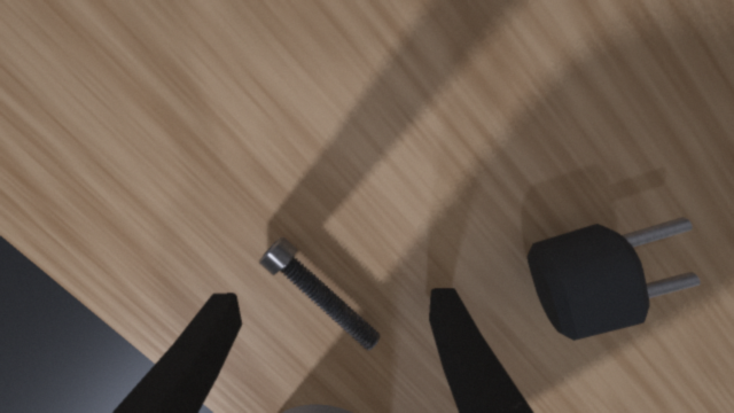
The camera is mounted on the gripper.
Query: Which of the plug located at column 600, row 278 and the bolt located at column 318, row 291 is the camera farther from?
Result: The bolt
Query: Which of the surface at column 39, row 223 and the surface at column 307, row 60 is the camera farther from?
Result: The surface at column 39, row 223
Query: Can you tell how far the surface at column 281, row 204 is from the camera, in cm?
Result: Approximately 12.0 cm
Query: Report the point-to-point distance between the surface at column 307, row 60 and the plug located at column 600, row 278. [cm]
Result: Approximately 10.7 cm
